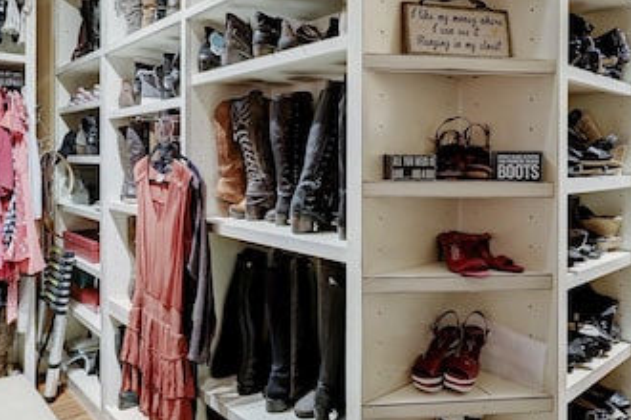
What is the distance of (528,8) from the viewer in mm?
1255

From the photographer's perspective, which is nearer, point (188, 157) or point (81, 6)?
point (188, 157)

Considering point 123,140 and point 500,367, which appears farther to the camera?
point 123,140

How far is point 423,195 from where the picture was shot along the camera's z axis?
3.89 feet

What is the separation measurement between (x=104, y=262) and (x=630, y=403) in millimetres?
2202

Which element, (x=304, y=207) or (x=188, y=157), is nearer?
(x=304, y=207)

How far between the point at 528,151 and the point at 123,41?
1829mm

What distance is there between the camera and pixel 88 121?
9.24 ft

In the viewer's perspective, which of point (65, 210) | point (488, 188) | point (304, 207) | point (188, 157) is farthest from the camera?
point (65, 210)

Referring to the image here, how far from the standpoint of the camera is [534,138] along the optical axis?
1.26 metres

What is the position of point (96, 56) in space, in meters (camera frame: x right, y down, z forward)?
(-1.11, -0.78, 2.58)

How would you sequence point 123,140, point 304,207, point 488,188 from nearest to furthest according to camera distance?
1. point 488,188
2. point 304,207
3. point 123,140

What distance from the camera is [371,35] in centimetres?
118

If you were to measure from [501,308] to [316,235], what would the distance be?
508 mm

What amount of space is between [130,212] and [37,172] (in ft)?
2.36

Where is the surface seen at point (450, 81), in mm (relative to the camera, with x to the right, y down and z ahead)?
(355, -345, 1386)

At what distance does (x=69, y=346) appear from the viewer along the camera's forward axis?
10.4 ft

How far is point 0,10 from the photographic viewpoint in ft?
8.55

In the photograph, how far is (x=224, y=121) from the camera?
1757 millimetres

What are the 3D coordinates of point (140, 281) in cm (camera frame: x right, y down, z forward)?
(-66, 27, 196)

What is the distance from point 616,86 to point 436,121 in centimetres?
63

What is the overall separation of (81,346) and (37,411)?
4.94ft

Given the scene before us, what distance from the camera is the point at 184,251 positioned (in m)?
1.73
